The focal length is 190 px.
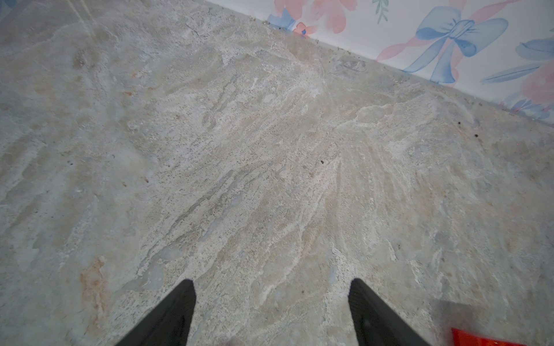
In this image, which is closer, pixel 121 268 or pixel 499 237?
pixel 121 268

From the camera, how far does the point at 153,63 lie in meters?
0.26

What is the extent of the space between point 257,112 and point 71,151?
0.688 feet

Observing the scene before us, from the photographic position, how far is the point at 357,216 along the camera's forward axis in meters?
0.25

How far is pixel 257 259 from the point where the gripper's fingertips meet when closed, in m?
0.12

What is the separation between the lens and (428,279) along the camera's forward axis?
0.792 feet

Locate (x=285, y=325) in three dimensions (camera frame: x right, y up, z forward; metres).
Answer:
(0.013, -0.138, 0.191)

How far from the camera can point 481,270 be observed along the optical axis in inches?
10.43

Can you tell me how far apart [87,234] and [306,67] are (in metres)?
0.35

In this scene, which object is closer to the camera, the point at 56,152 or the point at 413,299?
the point at 56,152

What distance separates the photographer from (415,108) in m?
0.35

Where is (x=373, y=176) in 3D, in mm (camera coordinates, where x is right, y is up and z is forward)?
(145, 0, 279)

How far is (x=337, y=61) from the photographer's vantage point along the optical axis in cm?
35.0

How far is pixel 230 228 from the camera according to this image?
0.693 feet

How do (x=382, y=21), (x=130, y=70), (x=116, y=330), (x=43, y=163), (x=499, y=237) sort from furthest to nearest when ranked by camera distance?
(x=382, y=21) → (x=499, y=237) → (x=130, y=70) → (x=43, y=163) → (x=116, y=330)

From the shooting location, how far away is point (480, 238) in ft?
0.93

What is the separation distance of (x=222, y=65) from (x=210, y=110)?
0.259 feet

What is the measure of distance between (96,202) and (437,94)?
56.8 cm

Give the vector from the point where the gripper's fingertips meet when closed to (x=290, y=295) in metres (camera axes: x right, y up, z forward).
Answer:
(0.018, -0.066, 0.105)

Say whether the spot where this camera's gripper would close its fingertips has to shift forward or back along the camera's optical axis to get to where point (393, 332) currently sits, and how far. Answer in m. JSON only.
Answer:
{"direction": "back", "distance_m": 0.033}

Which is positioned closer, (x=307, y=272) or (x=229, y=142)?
(x=307, y=272)

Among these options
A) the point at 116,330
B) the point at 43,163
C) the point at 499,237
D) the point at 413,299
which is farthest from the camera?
the point at 499,237

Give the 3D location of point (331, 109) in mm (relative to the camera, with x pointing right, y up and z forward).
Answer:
(92, 98, 306)

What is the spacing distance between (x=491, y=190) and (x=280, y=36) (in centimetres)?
43.5

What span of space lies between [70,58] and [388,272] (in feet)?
1.51

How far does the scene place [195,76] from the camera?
269 millimetres

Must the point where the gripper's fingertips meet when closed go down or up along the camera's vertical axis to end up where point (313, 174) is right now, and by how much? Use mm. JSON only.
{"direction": "up", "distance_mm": 52}
